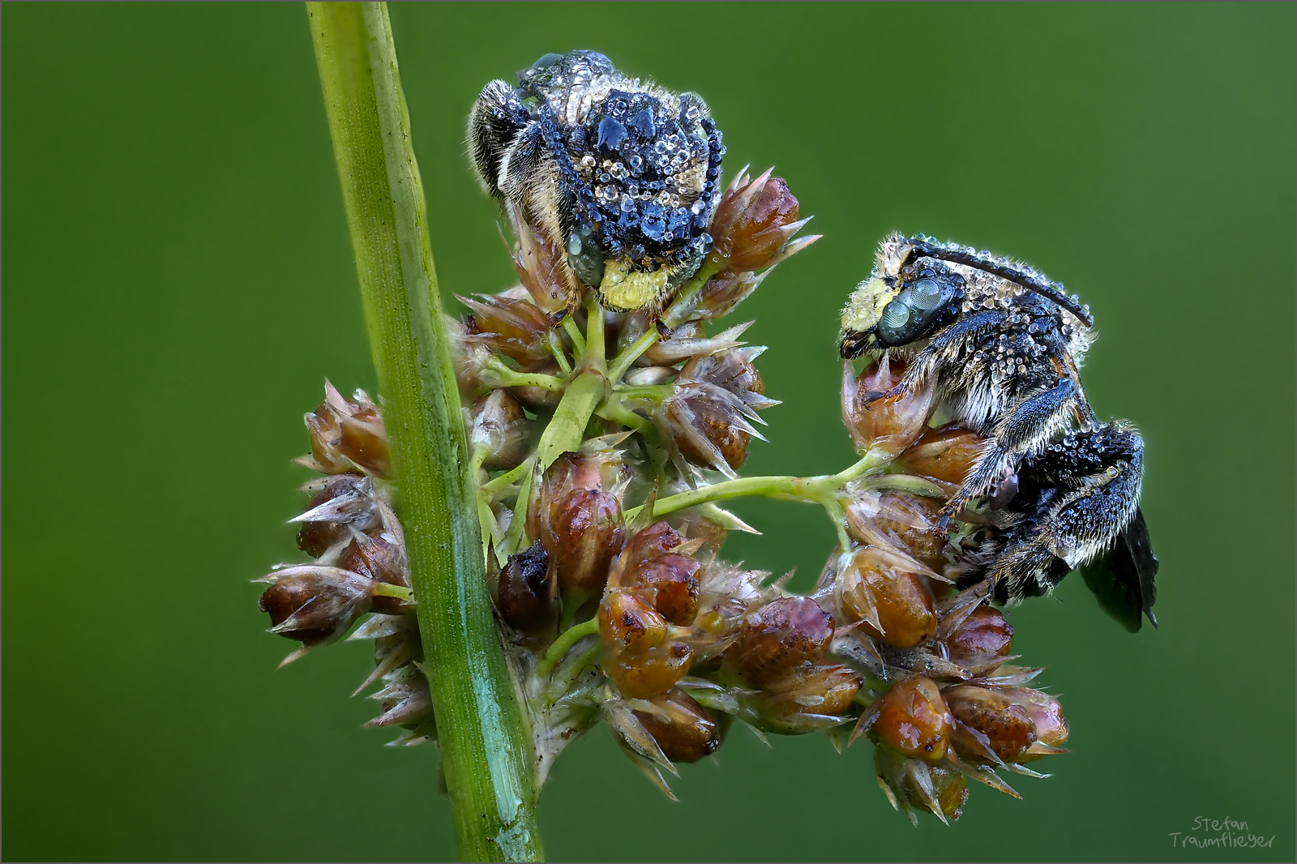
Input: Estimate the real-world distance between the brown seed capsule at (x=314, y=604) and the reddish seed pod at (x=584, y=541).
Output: It's about 7 millimetres.
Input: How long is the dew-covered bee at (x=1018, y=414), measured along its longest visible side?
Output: Best guess, 13 millimetres.
